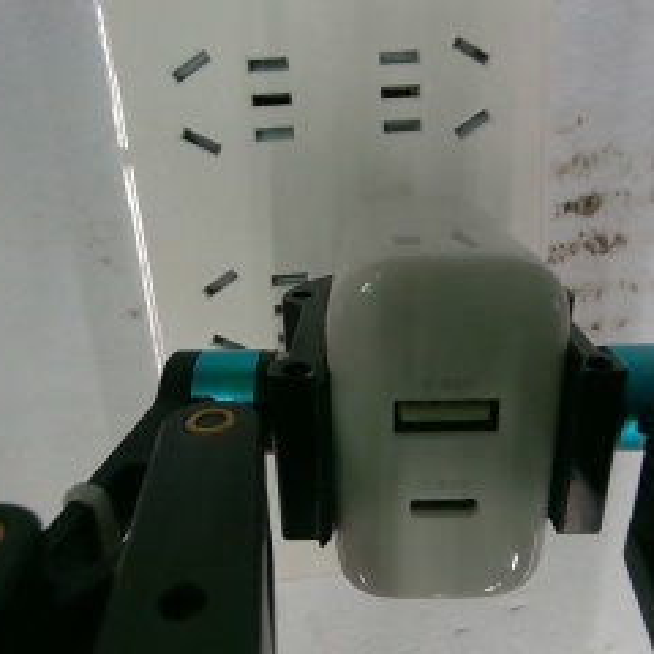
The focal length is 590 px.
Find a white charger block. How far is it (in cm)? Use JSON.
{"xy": [448, 320], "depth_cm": 7.9}
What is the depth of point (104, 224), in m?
0.145
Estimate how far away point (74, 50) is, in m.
0.133
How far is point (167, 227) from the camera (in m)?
0.120
